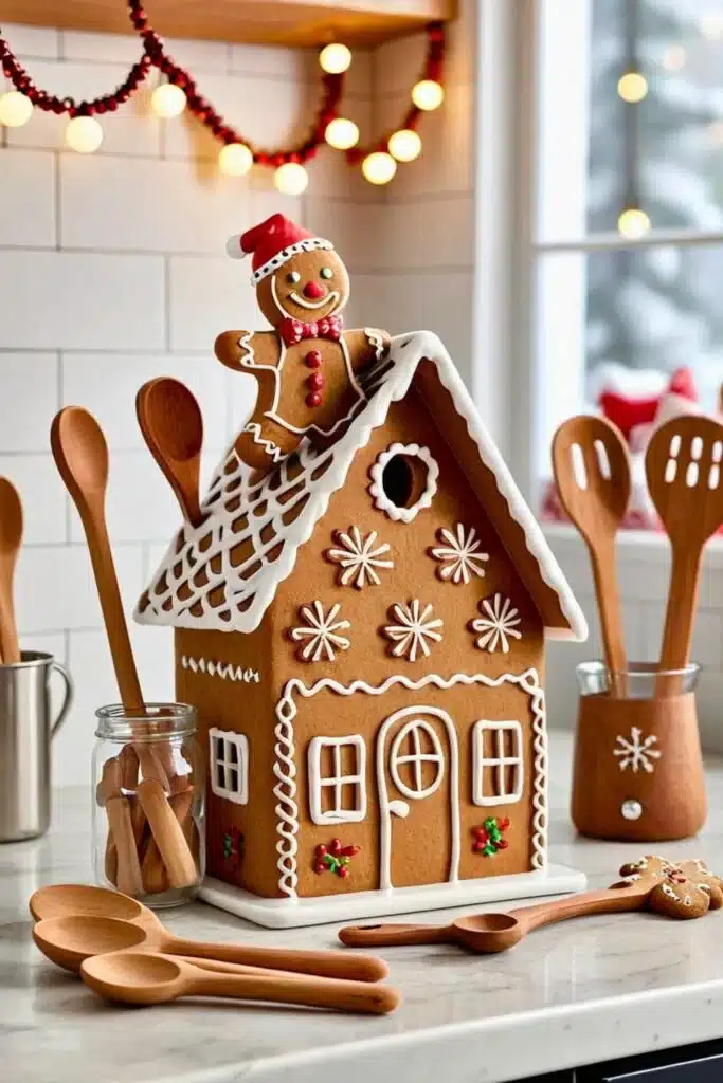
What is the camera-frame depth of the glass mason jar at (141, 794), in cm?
195.5
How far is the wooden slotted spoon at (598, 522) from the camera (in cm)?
218.7
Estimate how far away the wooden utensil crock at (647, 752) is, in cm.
214.2
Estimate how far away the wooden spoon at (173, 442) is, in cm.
203.7
